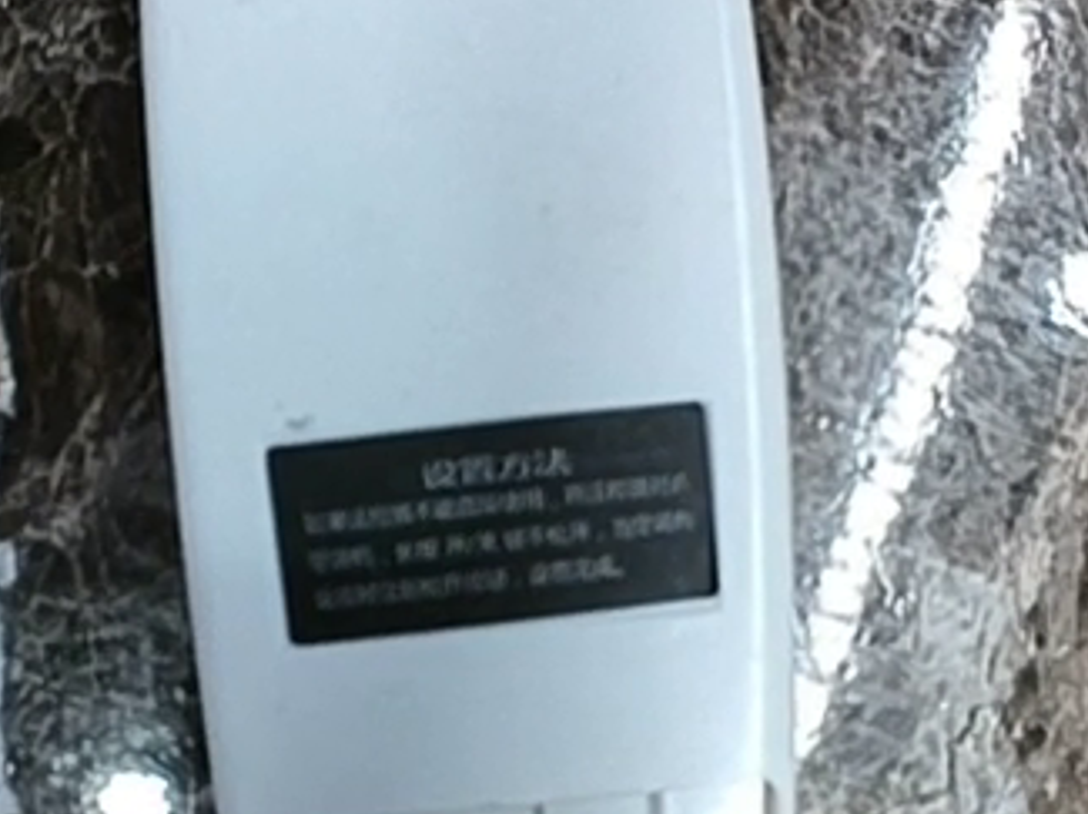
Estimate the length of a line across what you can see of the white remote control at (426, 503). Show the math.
True size ≈ 5.2 cm
Endpoints: (177, 513), (789, 490)
Size in pixels = √((789 - 177)² + (513 - 490)²) = 612 px
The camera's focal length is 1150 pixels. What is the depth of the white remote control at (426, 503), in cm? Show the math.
Distance = focal length × true size / size in pixels = 1150 × 5.2 / 612 = 9.8 cm
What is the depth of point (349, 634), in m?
0.096
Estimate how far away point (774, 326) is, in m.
0.095
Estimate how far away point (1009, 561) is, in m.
0.116
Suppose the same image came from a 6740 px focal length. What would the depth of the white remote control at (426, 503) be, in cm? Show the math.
Distance = focal length × true size / size in pixels = 6740 × 5.2 / 612 = 57.3 cm
